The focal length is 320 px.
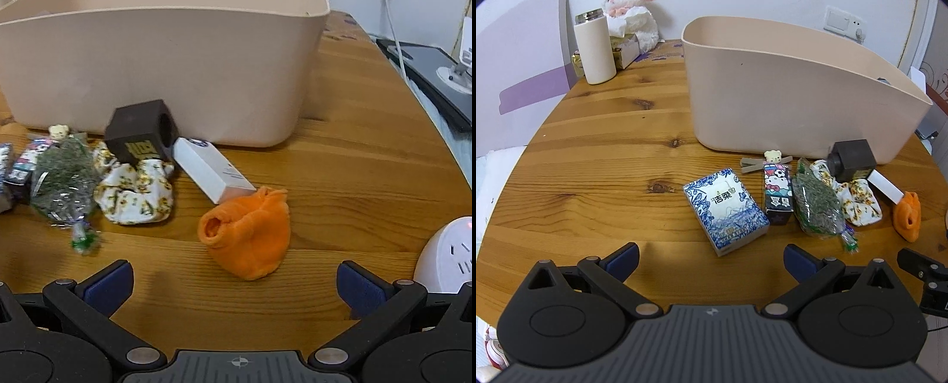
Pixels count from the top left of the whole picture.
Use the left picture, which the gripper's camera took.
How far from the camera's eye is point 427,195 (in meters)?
0.249

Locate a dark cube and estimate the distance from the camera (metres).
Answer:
(139,137), 0.206 metres

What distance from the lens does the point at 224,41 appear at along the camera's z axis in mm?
187

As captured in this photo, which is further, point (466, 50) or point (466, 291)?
point (466, 50)

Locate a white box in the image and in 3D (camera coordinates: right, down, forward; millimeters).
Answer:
[214,171], at (-14, -13, 211)

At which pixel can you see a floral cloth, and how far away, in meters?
(137, 195), 0.207 meters

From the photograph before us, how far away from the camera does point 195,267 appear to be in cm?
19.3

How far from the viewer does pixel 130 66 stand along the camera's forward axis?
0.203 meters

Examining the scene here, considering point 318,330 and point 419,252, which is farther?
point 419,252

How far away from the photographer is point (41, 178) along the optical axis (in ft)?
0.645

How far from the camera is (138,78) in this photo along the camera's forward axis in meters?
0.211

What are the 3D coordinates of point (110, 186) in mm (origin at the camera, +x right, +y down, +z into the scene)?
(-87, -3, 207)

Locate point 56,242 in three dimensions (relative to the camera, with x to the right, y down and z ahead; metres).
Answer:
(-0.124, 0.036, 0.194)

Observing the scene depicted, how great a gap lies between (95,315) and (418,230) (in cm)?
23.5

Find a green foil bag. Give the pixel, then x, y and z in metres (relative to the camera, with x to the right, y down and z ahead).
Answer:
[64,182], at (-0.120, -0.006, 0.200)

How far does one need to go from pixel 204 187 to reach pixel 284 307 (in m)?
0.093

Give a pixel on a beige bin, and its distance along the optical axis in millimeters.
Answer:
[156, 61], 199 millimeters

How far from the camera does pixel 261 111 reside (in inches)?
9.11

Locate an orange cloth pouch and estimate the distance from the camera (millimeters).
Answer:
(248, 231), 184 millimeters

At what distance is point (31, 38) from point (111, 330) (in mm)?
228

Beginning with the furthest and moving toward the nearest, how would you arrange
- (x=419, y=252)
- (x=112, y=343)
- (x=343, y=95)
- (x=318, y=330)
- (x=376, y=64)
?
(x=376, y=64) > (x=343, y=95) > (x=419, y=252) > (x=318, y=330) > (x=112, y=343)

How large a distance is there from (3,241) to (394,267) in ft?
0.932

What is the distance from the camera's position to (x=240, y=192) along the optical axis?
0.692ft
